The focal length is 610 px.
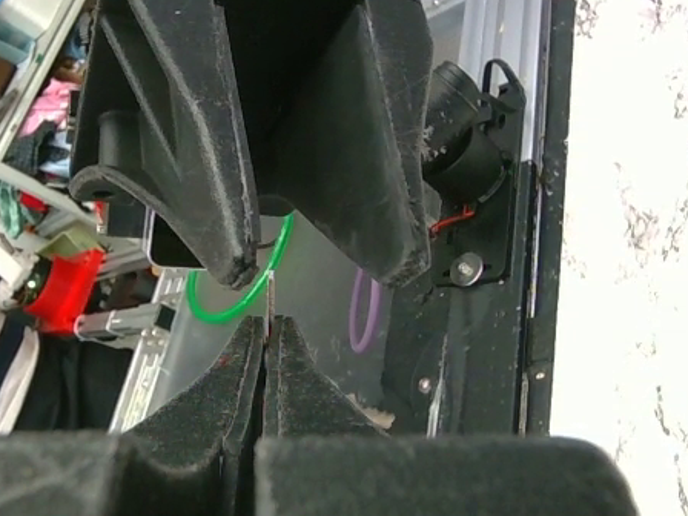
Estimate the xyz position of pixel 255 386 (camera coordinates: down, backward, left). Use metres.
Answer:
(0.021, -0.097, 0.014)

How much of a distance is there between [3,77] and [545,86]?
6.909 feet

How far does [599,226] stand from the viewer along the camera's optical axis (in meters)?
0.45

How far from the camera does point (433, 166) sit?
1.597ft

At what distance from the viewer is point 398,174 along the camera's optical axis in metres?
0.13

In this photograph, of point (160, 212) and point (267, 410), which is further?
point (160, 212)

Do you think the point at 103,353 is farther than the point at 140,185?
Yes

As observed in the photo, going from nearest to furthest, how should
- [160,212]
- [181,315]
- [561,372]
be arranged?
[160,212], [561,372], [181,315]

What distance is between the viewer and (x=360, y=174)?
14.4 centimetres

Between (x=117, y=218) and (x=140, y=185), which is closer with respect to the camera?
(x=140, y=185)

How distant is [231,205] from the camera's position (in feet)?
0.35

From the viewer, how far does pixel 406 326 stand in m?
0.53

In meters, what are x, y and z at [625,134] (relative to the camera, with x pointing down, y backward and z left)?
(-0.094, -0.473, -0.214)

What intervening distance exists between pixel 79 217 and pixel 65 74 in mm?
523

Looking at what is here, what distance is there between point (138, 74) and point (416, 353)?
41.1 centimetres

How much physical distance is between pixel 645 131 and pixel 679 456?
235 millimetres

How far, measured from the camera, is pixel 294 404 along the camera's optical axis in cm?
8.8

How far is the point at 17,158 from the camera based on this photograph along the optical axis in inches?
73.70

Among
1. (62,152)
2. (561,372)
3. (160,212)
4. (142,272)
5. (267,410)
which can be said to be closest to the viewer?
(267,410)

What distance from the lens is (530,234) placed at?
0.50m

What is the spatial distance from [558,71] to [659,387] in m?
0.30

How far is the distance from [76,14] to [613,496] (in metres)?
2.43

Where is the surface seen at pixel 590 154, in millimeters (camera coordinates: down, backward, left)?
(-82, -487, -193)
